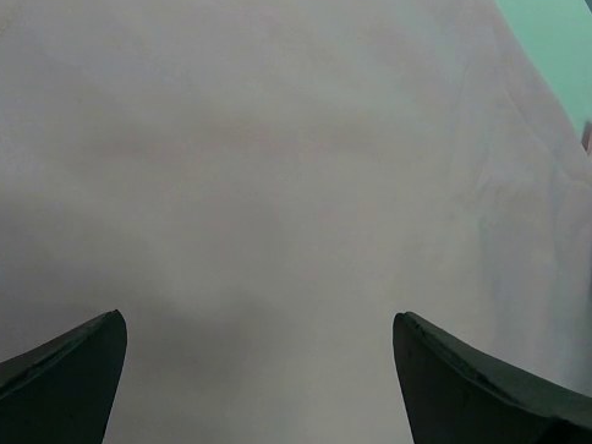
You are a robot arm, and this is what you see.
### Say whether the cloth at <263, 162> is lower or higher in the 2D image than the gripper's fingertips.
higher

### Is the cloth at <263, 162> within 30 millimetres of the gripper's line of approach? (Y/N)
Y

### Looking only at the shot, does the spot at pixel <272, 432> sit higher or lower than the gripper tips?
lower

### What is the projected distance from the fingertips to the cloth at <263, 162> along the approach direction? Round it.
approximately 9 centimetres

